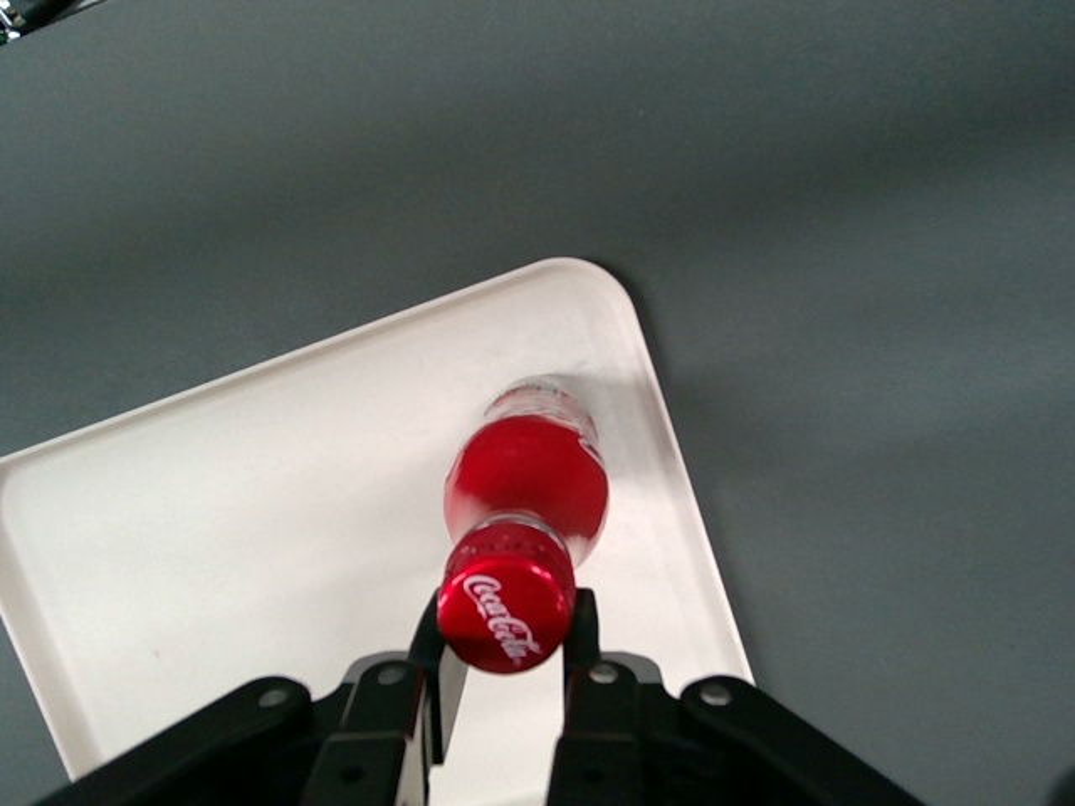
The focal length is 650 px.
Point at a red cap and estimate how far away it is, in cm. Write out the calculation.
Position in the image: (506, 600)
Edges: (507, 518), (507, 672)
Apparent size = 672 - 518 = 154 px
Actual size ~ 3.0 cm
Depth = focal length * actual size / apparent size = 650 * 3.0 / 154 = 12.7 cm
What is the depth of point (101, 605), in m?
0.349
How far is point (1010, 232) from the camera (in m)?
0.281
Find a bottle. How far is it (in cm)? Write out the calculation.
Position in the image: (528, 482)
Edges: (444, 498), (592, 548)
Apparent size = sqrt((592 - 444)**2 + (548 - 498)**2) = 156 px
Actual size ~ 4.2 cm
Depth = focal length * actual size / apparent size = 650 * 4.2 / 156 = 17.5 cm
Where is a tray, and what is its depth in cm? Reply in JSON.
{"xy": [222, 536], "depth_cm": 33.7}
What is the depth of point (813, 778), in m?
0.082
